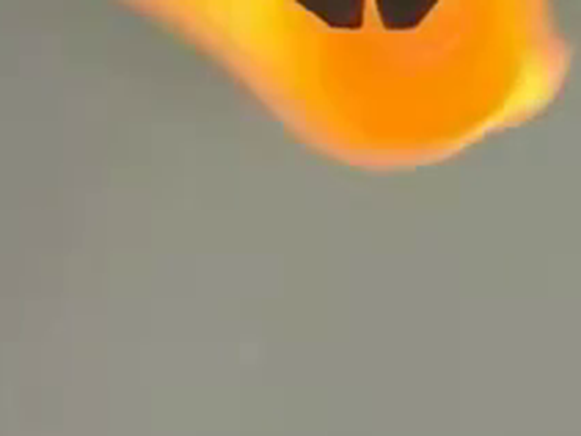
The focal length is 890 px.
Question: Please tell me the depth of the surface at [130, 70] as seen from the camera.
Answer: 29 centimeters

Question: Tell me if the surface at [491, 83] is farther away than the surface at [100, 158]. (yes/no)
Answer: no

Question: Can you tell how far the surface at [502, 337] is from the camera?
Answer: 31 centimeters

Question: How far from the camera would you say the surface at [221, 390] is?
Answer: 35 centimeters

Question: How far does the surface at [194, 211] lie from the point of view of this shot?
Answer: 31 centimeters

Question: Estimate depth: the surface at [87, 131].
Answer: 31 centimeters

